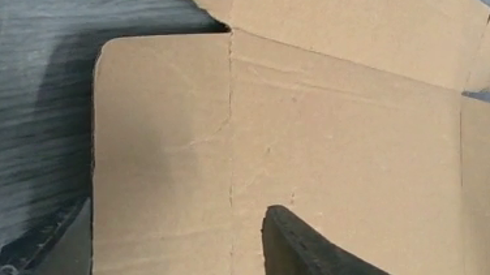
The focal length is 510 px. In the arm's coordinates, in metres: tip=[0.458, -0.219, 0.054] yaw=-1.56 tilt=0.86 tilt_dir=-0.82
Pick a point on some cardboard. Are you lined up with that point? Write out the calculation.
Cardboard: pixel (326, 108)
Going straight down, the gripper lands at: (123, 178)
Gap right in the image: about 0.114 m
Gap up in the image: about 0.005 m
Image right, in the arm's axes = (cos(yaw), sin(yaw)) = (cos(-1.56), sin(-1.56)) = (0.011, -1.000)
Image up, in the arm's axes = (-sin(yaw), cos(yaw)) = (1.000, 0.011)
Move = gap right * image right + gap up * image up = 0.114 * (0.011, -1.000) + 0.005 * (1.000, 0.011) = (0.006, -0.114) m
New position = tip + move = (0.458, -0.219) + (0.006, -0.114) = (0.464, -0.333) m
Length of the move = sqrt(0.006^2 + (-0.114)^2) = 0.114 m
Lined up (within 0.02 m)? 0.114 >= 0.02, so no
